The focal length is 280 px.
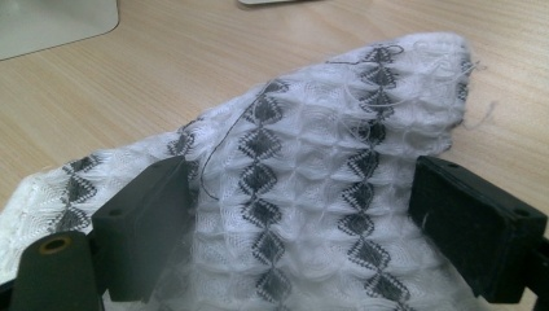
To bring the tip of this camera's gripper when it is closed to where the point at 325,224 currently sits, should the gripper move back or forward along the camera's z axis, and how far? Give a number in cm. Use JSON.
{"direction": "back", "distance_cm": 3.3}

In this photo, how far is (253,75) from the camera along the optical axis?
0.14m

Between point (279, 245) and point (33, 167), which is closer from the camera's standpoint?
point (279, 245)

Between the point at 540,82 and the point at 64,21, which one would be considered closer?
the point at 540,82

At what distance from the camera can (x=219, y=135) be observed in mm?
84

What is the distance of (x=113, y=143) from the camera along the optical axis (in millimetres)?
128

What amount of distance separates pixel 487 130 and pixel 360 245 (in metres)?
0.09

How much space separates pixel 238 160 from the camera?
3.04 inches

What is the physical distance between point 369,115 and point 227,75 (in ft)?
0.29

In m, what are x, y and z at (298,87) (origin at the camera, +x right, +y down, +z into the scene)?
(0.007, -0.019, 0.081)

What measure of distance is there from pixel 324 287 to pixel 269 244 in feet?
0.06

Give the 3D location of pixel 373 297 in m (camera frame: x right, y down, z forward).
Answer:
(0.026, 0.037, 0.073)

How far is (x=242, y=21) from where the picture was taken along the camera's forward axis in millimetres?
166

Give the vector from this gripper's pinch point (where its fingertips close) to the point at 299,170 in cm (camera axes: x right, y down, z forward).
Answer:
(-0.2, -0.2, -3.5)

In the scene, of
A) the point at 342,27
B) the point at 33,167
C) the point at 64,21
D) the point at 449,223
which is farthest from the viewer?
the point at 64,21

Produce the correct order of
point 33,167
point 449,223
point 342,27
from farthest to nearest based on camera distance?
point 342,27, point 33,167, point 449,223

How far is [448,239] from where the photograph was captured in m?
0.07

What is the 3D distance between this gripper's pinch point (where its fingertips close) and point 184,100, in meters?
0.07

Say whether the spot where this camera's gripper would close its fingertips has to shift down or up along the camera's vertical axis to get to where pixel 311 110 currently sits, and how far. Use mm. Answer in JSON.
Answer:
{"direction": "up", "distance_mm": 19}

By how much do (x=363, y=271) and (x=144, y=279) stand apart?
0.177 feet

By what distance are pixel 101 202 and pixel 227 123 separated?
0.147 feet

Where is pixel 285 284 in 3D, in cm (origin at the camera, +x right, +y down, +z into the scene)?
(0.3, 3.4, 7.3)

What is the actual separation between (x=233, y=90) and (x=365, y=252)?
97 millimetres

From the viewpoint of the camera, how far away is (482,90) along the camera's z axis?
12.9 centimetres

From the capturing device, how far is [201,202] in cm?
8.2

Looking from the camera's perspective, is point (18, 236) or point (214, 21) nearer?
point (18, 236)

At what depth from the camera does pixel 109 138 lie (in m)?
0.13
